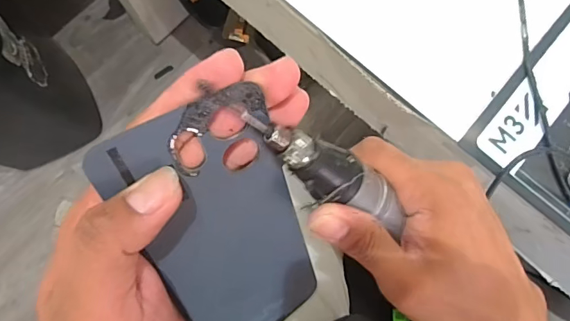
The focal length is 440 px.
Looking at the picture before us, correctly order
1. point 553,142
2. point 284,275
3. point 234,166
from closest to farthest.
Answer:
point 234,166
point 284,275
point 553,142

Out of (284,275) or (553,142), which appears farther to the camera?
(553,142)

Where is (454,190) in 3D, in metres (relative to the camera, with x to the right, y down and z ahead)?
(0.090, 0.016, 0.231)

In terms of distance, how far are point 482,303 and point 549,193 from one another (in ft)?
0.625

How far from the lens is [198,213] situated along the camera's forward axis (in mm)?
203

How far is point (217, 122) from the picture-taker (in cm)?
18.5

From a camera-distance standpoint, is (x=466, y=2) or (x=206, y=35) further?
(x=206, y=35)

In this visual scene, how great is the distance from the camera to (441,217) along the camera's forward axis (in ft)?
0.744

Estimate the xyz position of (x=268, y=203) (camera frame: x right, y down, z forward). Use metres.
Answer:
(-0.008, 0.021, 0.222)

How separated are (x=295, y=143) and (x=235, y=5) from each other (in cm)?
36.5

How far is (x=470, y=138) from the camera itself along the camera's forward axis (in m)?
0.379

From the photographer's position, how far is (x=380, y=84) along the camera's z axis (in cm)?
39.7

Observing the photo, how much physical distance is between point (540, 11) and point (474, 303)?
0.315m

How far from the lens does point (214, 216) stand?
0.684 feet

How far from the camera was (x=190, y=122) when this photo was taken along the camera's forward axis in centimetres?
17.6

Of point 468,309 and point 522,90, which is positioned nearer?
point 468,309

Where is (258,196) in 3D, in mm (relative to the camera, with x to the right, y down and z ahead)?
(-13, 17, 217)

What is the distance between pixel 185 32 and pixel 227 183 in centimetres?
111.1

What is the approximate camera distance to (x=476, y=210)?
236 millimetres

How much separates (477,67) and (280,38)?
214 mm

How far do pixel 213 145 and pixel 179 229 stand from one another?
0.140 ft

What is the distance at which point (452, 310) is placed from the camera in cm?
23.1

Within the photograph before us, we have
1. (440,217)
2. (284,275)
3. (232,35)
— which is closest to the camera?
(440,217)
